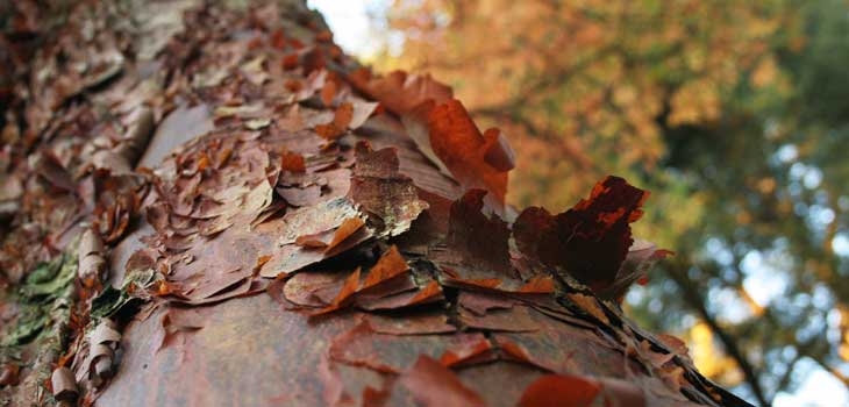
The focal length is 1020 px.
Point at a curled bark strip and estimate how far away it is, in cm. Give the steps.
Location: (91, 257)
Opposite edges: (91, 229), (91, 280)
Size in pixels = 280 − 229 = 51 px
Actual size ≈ 2.0 cm
Distance = focal length × actual size / size in pixels = 1020 × 2.0 / 51 = 40.0 cm
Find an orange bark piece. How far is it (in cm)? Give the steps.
Location: (466, 151)
Opposite edges: (435, 106), (503, 212)
Size in pixels = √((503 − 435)² + (212 − 106)²) = 126 px
Actual size ≈ 5.0 cm
Distance = focal length × actual size / size in pixels = 1020 × 5.0 / 126 = 40.5 cm
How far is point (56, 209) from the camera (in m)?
0.473
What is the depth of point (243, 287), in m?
0.335
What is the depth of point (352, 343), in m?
0.301
